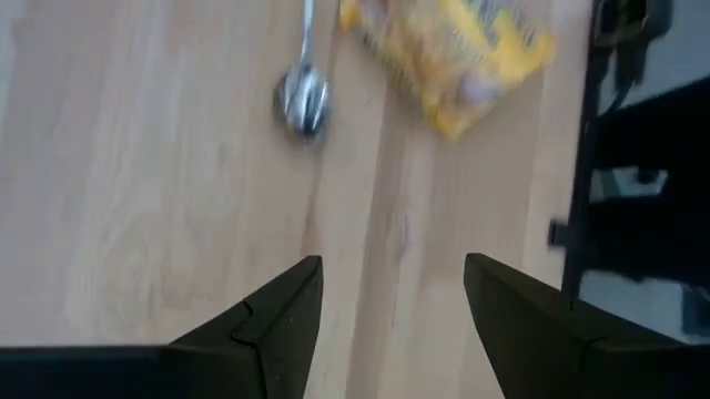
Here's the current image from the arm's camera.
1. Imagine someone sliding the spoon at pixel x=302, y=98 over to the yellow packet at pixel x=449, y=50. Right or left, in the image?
right
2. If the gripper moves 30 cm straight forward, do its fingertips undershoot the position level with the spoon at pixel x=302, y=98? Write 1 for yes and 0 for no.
0
